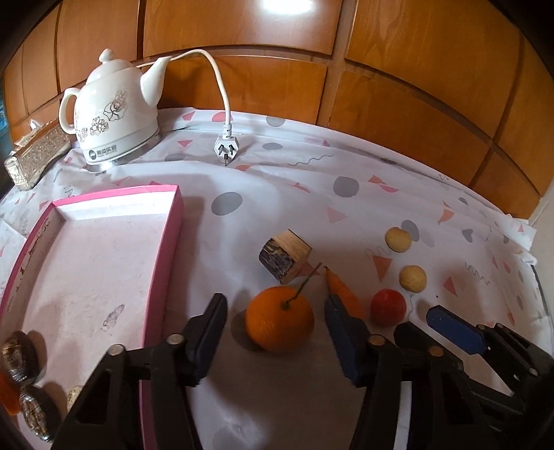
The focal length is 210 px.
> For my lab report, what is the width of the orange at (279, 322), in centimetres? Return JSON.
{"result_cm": 3.9}
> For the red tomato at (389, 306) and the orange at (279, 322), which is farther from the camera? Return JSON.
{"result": "red tomato"}
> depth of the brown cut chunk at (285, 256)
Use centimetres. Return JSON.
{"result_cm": 13.8}
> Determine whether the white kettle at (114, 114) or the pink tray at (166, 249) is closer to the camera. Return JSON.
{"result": "pink tray"}
